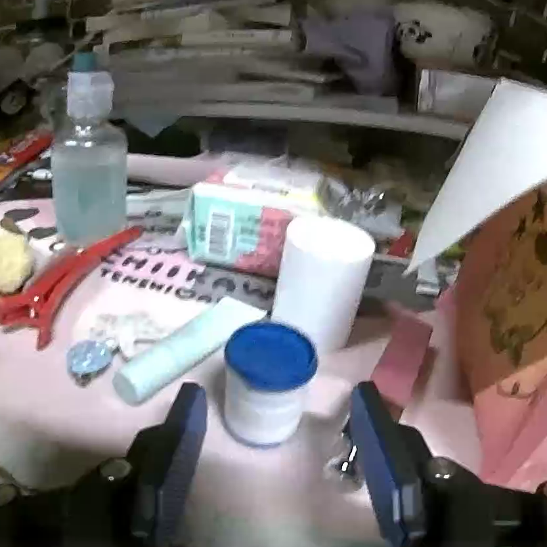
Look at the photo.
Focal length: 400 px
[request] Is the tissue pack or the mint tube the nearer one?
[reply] The mint tube
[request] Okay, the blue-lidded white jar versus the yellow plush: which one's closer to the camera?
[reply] The blue-lidded white jar
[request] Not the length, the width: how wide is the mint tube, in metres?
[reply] About 0.018 meters
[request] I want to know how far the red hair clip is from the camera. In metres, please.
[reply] About 0.172 meters
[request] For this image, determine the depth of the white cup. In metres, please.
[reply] About 0.167 meters
